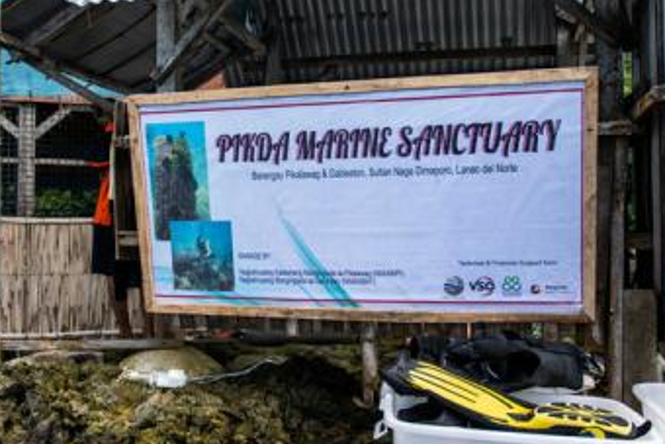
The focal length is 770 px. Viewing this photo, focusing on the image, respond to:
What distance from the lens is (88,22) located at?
6.24m

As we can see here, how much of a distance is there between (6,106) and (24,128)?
437mm

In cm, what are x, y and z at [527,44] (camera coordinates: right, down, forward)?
(196, -182, 825)

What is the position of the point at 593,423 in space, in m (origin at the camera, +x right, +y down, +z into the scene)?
(1.06, 0.83, 3.34)

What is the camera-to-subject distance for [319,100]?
4755 mm

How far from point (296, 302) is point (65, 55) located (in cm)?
339

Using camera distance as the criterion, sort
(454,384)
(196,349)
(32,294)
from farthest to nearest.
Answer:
(32,294) → (196,349) → (454,384)

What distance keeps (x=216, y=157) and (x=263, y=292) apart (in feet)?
3.02

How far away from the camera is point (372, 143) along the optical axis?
472cm

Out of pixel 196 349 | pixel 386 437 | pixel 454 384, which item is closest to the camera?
pixel 454 384

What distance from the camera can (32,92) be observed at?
9.27 m

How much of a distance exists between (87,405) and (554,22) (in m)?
5.84

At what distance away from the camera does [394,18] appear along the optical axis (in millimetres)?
8024

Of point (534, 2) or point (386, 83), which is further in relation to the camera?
point (534, 2)

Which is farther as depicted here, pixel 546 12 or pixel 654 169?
pixel 546 12

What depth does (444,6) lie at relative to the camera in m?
7.86

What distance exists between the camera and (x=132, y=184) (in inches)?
216

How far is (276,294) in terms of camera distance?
16.0 ft

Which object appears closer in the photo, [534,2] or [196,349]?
[196,349]

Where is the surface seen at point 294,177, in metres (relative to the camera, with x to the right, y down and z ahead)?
(-0.24, -0.28, 4.83)

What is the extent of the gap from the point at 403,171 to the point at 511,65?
396cm

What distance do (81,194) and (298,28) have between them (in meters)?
6.20

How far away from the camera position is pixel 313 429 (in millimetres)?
4865
